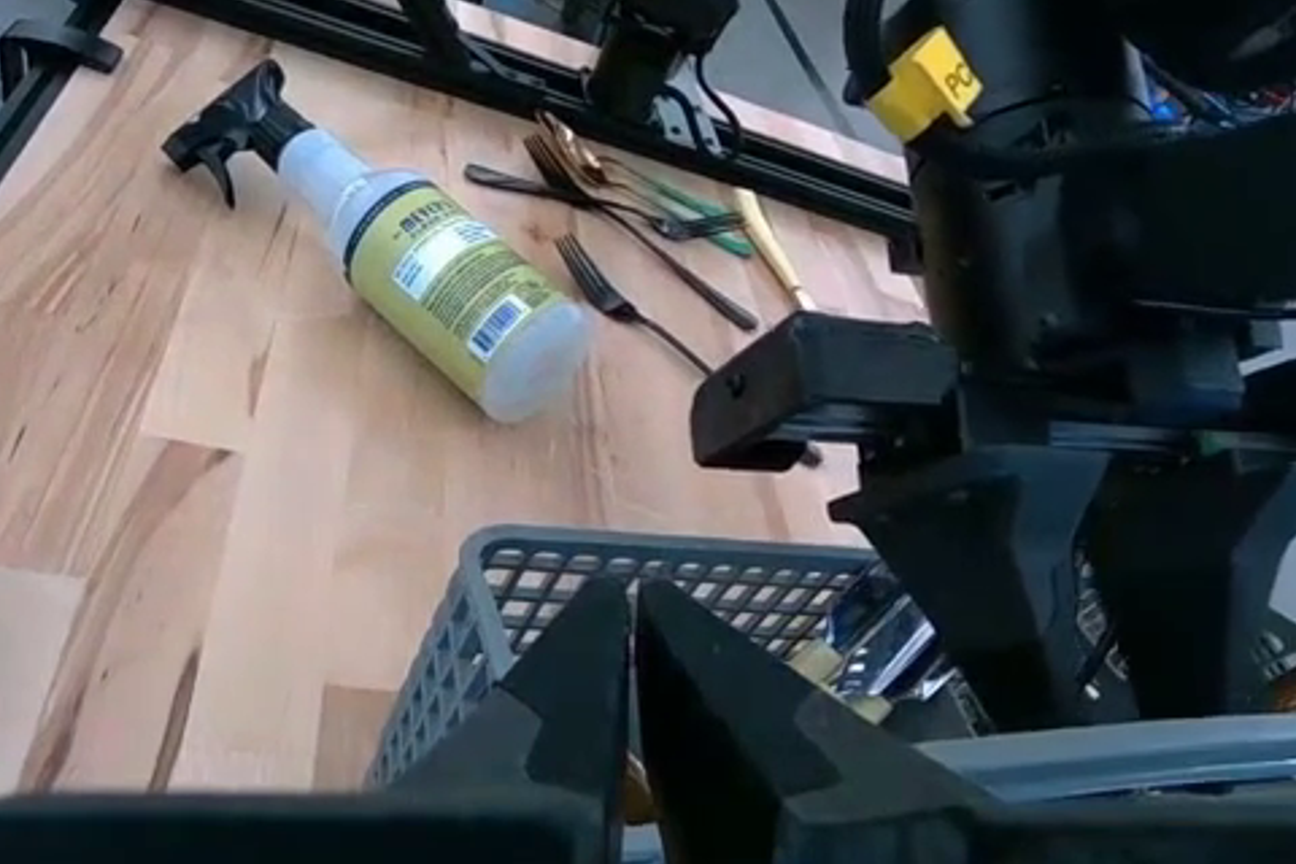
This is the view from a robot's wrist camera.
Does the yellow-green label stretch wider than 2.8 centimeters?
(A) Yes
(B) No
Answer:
A
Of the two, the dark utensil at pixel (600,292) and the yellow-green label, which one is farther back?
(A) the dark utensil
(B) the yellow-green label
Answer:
A
